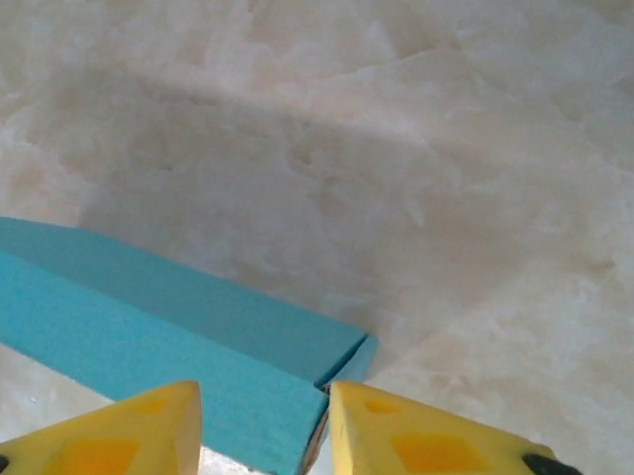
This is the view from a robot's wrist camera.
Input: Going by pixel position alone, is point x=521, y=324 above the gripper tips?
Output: yes
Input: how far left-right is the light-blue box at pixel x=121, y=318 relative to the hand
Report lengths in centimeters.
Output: 4.6 cm left
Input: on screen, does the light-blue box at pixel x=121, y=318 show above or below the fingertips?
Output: above
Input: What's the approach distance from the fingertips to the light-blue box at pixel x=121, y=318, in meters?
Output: 0.058 m
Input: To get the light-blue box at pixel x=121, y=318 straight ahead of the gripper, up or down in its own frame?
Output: down
